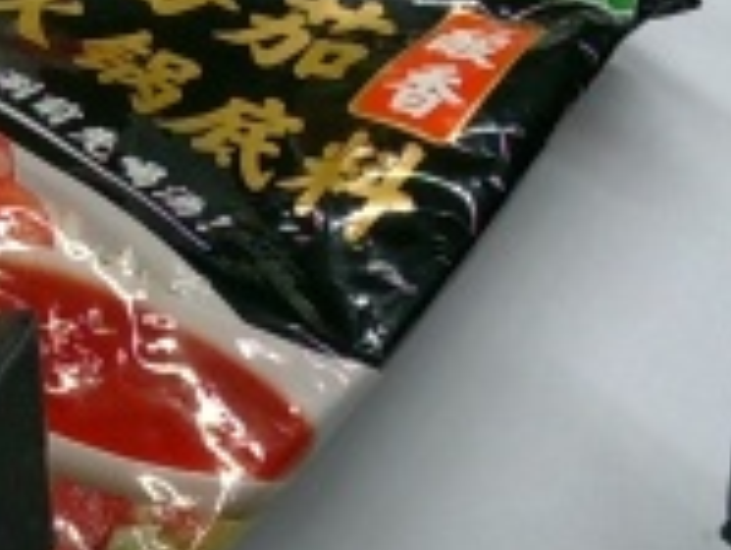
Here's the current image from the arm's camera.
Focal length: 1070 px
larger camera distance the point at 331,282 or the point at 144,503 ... the point at 331,282
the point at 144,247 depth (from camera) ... 5.1 in
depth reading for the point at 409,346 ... 6.4 in
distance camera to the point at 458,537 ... 5.6 in
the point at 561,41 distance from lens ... 6.5 in
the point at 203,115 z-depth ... 6.1 in
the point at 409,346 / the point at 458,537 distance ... 1.2 in
